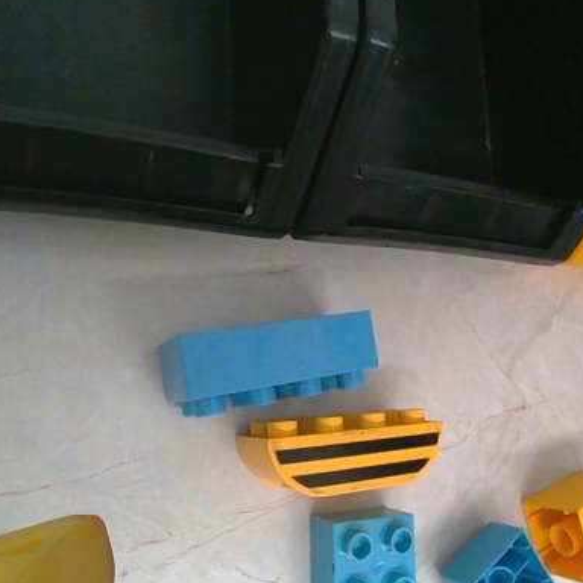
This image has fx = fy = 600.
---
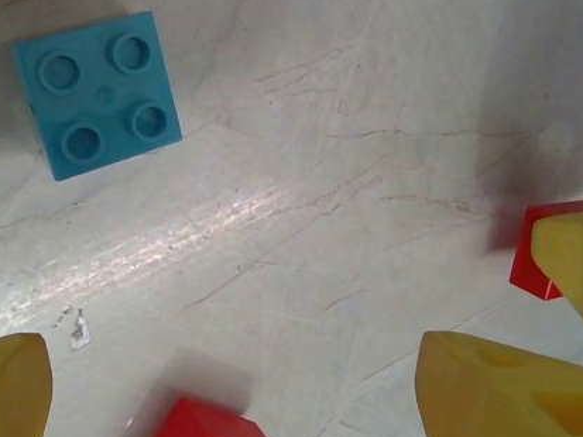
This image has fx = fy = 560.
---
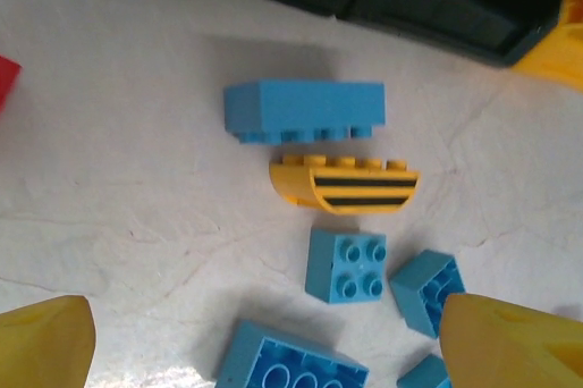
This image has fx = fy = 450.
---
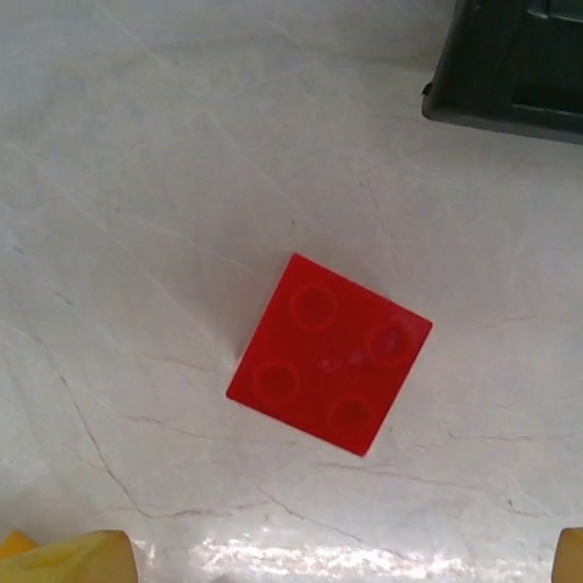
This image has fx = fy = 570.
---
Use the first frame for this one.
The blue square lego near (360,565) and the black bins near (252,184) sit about 12.7 cm from each other.
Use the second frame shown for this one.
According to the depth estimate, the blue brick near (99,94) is 12.3 cm from the camera.
